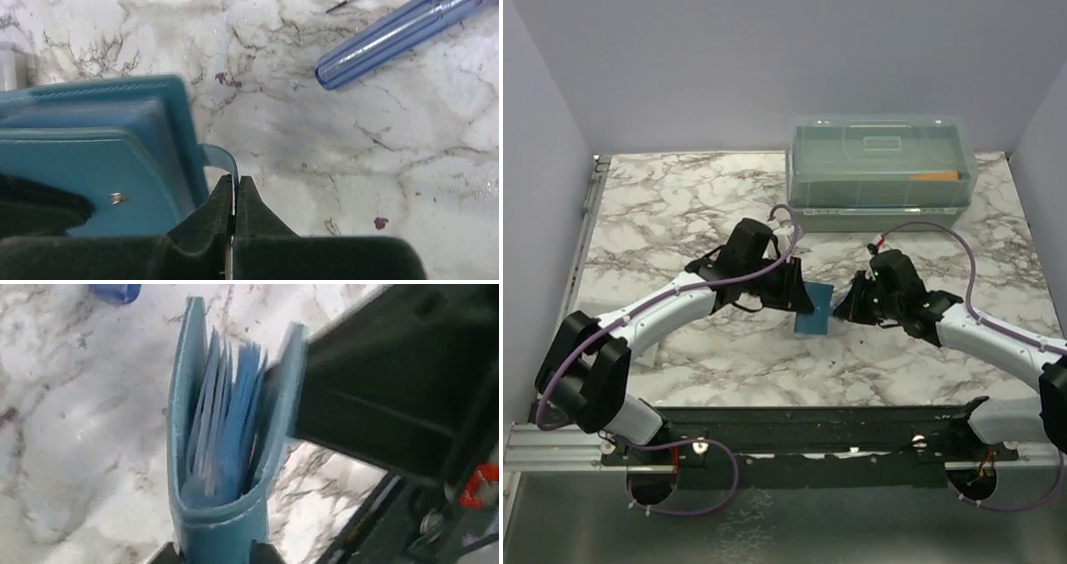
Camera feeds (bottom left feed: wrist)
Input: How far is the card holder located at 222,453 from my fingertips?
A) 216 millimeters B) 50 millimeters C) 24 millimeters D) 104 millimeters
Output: B
